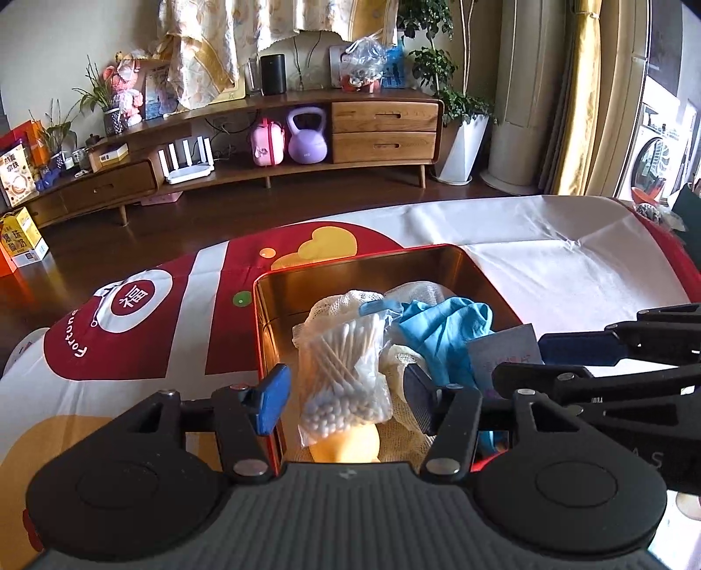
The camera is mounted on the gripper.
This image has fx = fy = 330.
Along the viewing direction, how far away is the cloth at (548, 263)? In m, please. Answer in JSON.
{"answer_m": 0.349}

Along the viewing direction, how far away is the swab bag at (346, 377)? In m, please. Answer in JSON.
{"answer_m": 0.163}

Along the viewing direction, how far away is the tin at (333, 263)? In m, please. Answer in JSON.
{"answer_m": 0.256}

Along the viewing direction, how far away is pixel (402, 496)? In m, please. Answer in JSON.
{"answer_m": 0.051}

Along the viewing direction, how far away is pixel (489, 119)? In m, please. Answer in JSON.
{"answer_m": 1.438}

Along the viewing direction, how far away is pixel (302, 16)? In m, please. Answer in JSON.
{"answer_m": 1.052}

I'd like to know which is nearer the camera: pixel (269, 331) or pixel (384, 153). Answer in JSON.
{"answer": "pixel (269, 331)"}

